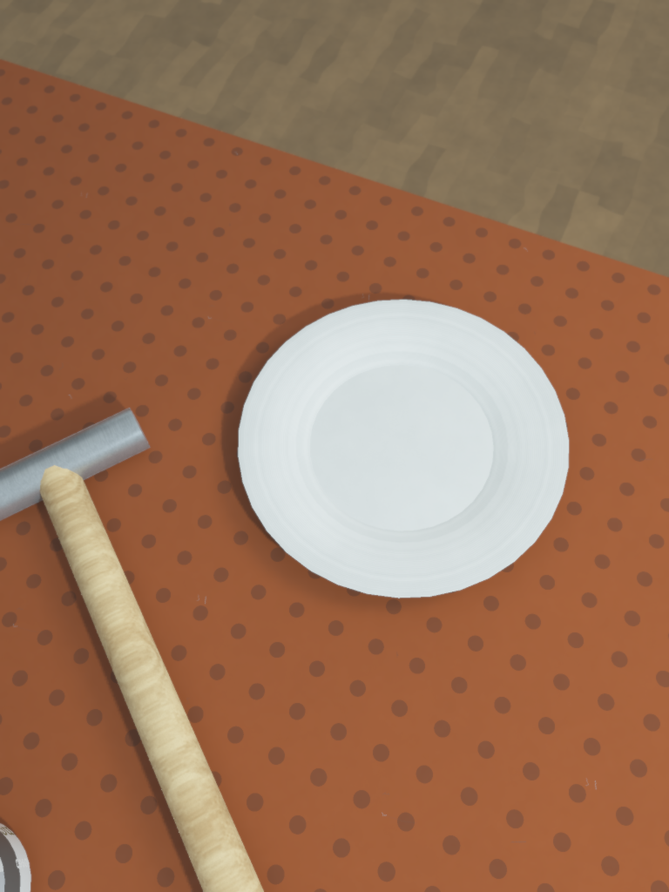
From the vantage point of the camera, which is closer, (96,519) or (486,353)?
(96,519)

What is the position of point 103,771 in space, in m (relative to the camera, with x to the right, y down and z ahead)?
(-0.119, 0.167, 0.405)

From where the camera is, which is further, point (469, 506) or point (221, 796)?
point (469, 506)

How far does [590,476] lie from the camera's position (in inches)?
18.24

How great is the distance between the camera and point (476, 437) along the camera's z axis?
1.550 ft

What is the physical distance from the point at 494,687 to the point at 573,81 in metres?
1.646

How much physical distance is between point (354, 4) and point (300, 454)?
1.722 metres

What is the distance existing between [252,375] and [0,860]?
291mm

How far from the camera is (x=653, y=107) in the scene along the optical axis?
1.668 metres

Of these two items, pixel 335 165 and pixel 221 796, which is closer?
pixel 221 796

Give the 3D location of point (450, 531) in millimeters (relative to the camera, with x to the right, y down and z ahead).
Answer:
(66, 48, 445)

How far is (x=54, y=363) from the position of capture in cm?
51.1

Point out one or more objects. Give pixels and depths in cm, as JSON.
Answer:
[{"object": "plate", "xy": [403, 449], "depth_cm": 47.1}]

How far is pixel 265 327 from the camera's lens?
51.7 cm

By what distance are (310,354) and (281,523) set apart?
0.112 m

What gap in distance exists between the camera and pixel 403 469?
465mm

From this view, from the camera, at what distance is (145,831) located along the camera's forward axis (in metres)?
0.392

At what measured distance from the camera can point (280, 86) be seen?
173.7cm
